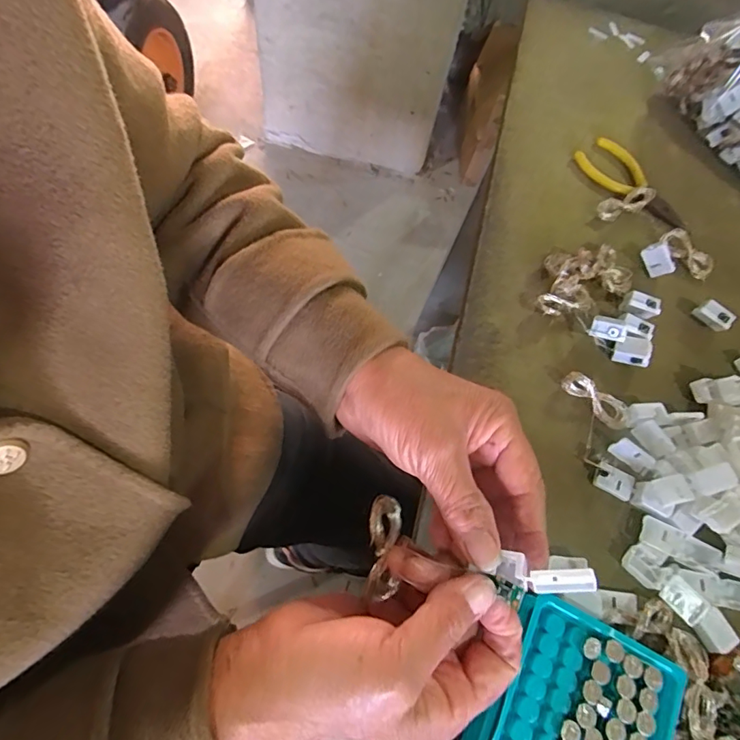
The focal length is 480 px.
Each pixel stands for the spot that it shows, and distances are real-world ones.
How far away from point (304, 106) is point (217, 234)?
1080mm

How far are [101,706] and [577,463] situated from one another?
0.32 m

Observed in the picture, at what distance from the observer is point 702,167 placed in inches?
18.76

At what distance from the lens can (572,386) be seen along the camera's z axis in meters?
0.37

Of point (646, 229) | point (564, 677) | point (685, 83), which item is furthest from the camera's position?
point (685, 83)

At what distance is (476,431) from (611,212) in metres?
0.31

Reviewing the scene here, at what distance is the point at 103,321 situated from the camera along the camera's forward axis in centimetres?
20.4

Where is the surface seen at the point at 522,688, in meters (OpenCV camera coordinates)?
(0.085, 0.178, 0.267)

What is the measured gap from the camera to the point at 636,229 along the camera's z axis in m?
0.43

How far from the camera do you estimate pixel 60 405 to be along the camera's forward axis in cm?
20.4

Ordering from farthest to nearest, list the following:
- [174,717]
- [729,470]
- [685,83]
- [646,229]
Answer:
[685,83] > [646,229] > [729,470] > [174,717]

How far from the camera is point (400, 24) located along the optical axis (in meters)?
0.99

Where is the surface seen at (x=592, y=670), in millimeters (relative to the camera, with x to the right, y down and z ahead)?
(127, 171, 271)

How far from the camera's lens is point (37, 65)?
159 mm

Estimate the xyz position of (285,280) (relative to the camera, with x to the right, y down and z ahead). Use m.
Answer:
(-0.046, -0.049, 0.260)

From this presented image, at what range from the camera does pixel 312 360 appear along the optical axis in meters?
0.26

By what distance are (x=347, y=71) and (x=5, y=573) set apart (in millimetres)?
1187

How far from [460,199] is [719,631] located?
122.4 centimetres

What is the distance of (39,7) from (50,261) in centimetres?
8.3

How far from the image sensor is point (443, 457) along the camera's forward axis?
22.6cm

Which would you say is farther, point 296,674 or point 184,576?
point 184,576

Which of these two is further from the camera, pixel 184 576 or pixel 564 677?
pixel 184 576

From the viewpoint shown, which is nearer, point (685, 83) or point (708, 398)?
point (708, 398)
